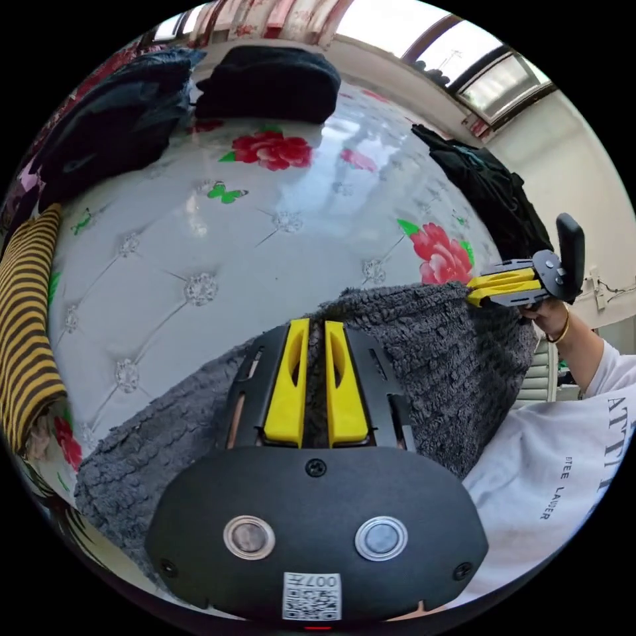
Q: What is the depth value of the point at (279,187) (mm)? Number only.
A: 243
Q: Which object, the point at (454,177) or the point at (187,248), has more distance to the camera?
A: point at (454,177)
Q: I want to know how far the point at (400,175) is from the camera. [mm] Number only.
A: 354
